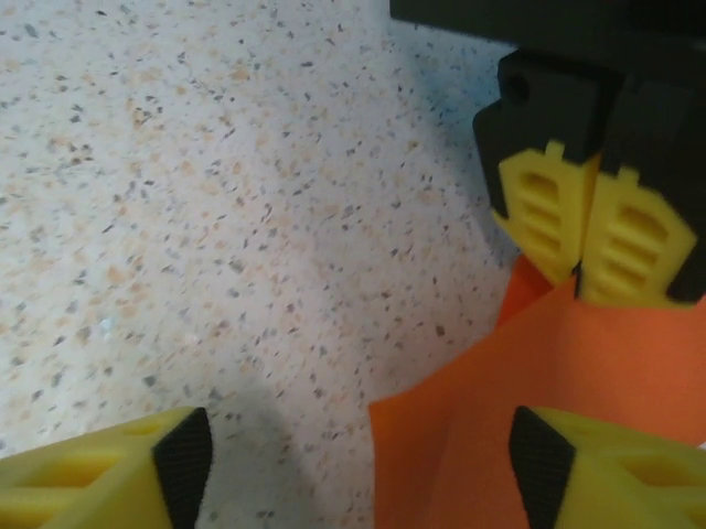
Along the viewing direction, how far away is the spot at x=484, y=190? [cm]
16.7
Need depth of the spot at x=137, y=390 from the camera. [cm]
11.6
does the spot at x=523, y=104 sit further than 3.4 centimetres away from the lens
Yep.
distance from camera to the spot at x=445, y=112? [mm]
168
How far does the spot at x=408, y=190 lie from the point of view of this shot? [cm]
15.6
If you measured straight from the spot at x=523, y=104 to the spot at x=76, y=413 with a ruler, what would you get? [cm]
12.9
